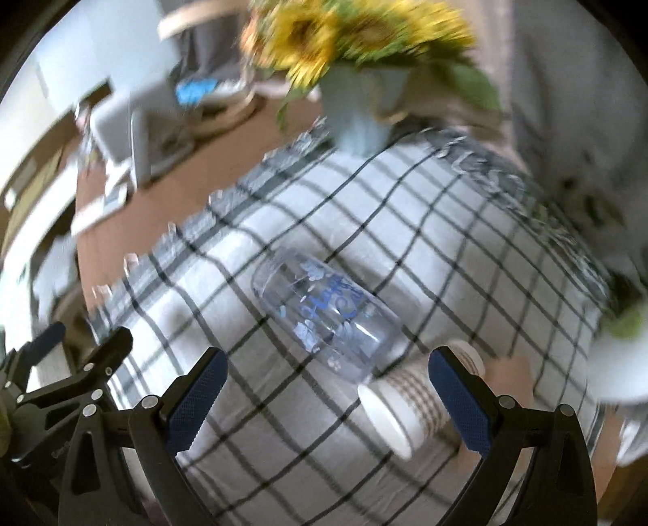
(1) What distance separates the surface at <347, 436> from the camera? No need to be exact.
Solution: 19 cm.
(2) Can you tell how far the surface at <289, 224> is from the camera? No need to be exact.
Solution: 29 cm.
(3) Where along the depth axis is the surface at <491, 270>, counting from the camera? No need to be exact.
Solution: 26 cm.
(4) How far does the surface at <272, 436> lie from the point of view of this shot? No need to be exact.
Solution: 19 cm.
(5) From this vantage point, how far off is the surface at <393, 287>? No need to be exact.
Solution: 25 cm.
